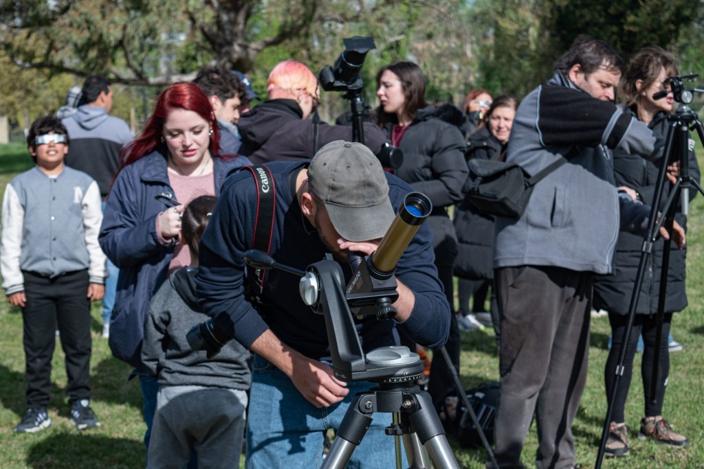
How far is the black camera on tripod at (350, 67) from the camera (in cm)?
763.3
